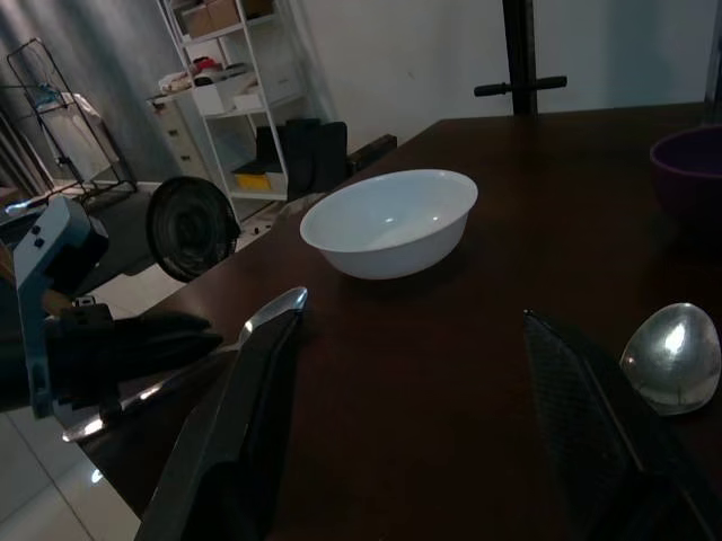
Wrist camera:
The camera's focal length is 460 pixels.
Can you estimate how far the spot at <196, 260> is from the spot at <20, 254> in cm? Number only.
114.5
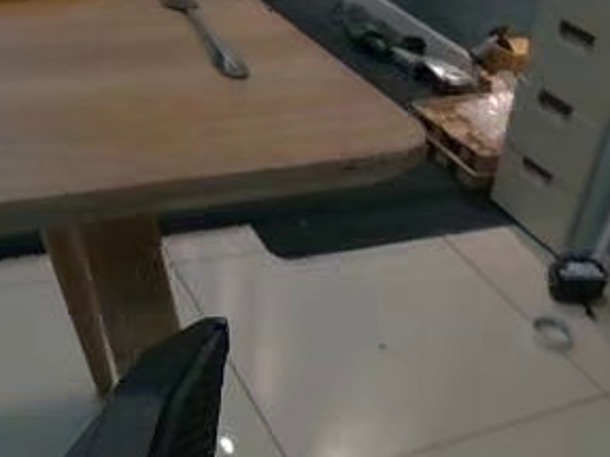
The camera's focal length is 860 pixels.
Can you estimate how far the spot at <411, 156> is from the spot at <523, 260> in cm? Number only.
125.9
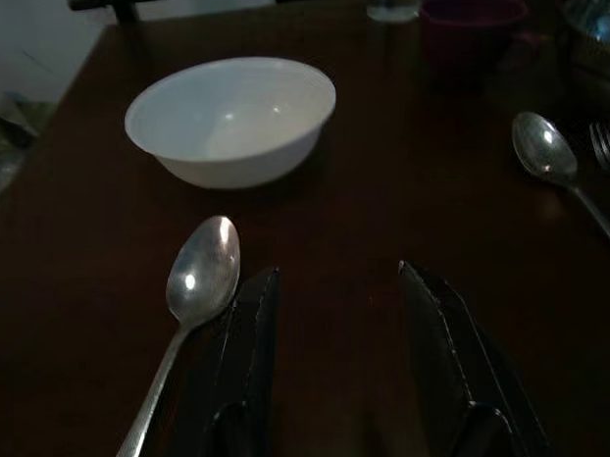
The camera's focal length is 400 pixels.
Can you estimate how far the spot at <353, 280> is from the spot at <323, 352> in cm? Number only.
4.8
